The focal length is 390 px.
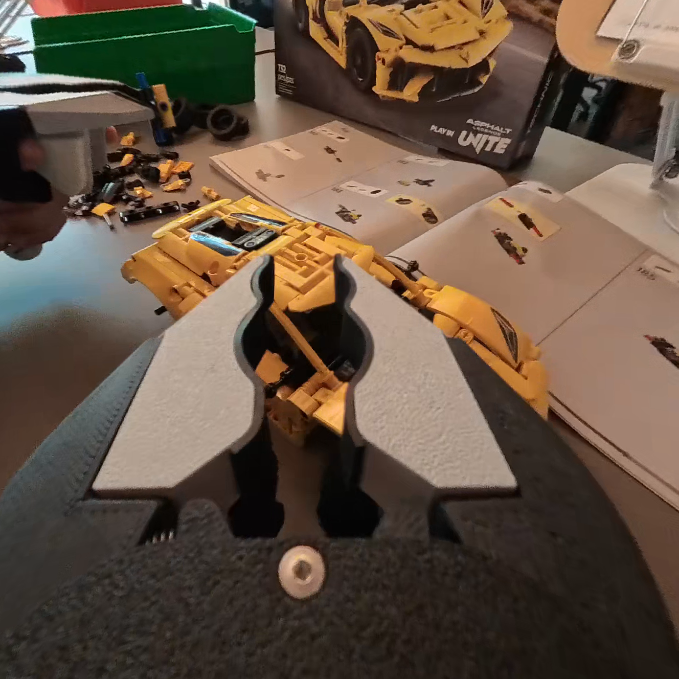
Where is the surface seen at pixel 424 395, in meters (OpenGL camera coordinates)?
(0.017, -0.010, -0.083)

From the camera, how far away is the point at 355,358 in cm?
10.7

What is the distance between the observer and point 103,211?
0.348 meters

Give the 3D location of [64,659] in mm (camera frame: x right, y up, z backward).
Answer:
(-30, -34, -44)

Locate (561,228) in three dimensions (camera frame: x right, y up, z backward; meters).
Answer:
(0.178, 0.092, -0.326)

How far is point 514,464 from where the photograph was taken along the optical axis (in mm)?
72

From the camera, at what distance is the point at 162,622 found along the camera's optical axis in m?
0.048

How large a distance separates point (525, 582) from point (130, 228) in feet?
1.261

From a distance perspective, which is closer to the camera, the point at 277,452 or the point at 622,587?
the point at 622,587

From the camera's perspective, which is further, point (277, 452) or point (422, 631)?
point (277, 452)

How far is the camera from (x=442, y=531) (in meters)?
0.068

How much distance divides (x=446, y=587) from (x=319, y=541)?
0.016 metres

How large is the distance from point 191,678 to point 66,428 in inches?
1.89

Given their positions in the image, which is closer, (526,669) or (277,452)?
(526,669)

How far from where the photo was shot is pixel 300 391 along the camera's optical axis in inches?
7.40

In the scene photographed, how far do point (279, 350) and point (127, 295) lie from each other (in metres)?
0.153

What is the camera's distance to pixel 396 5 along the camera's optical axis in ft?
1.313

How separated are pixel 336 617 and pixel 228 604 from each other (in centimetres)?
1.3

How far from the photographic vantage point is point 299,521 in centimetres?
19.4

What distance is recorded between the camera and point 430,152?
0.458 metres
